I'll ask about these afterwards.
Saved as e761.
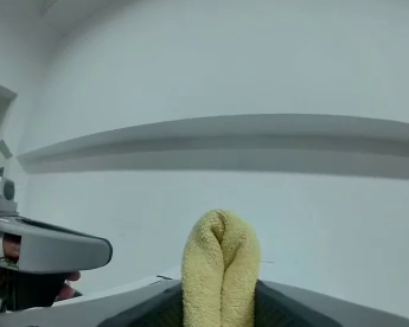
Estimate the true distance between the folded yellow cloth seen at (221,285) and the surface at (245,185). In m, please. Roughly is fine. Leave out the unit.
0.61
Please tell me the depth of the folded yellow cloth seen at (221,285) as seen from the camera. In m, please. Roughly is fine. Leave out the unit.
0.08
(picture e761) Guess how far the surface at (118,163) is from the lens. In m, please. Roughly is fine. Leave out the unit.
0.94
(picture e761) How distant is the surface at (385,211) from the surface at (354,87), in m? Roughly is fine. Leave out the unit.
0.47
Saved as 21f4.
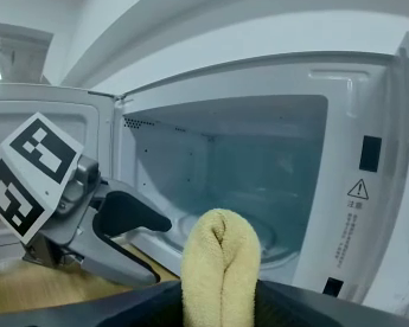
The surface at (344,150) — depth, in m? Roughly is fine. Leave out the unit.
0.10
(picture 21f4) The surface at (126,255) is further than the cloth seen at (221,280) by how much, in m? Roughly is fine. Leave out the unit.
0.07
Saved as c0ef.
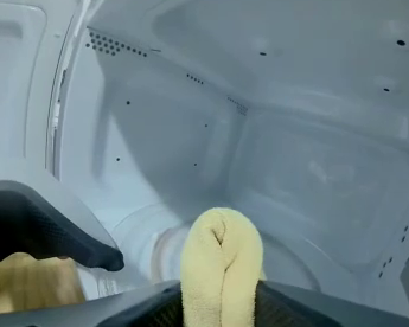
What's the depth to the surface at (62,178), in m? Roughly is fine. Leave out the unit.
0.15
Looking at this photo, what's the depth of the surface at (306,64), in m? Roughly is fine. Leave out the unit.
0.14
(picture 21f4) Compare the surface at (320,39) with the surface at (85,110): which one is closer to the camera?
surface at (85,110)
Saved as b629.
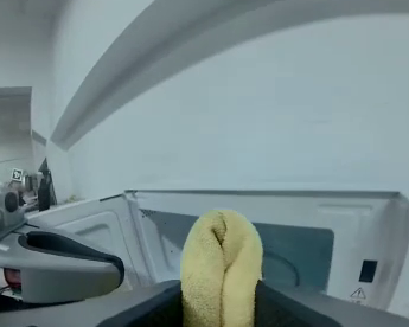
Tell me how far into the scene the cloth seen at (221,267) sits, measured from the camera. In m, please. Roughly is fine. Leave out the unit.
0.08
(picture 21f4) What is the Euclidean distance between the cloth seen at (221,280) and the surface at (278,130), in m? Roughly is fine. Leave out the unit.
0.33
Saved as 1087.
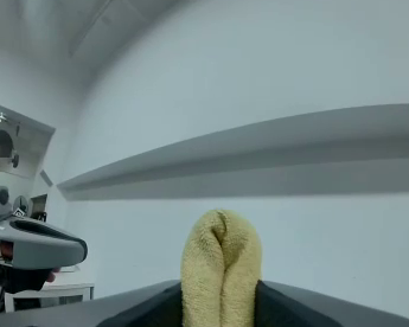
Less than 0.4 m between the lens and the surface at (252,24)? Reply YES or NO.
NO.
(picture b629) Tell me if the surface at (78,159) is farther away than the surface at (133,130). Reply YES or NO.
YES.
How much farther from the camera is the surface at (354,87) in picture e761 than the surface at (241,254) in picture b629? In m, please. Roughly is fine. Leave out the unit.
0.40
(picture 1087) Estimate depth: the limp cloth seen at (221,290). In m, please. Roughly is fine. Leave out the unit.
0.08
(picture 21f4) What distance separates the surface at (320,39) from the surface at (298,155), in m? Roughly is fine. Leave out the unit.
0.31
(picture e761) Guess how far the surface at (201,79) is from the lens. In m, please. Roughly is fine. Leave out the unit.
0.69
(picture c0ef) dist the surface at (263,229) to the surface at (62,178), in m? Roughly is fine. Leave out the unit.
0.26
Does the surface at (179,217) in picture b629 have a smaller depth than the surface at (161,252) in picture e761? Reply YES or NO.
YES.
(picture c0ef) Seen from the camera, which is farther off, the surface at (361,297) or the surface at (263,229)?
surface at (263,229)
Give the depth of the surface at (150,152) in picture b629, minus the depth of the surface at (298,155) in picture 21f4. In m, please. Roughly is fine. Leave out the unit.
0.39
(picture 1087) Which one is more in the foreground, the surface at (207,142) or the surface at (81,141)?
surface at (207,142)
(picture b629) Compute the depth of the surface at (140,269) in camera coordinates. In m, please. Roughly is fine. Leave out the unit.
0.28
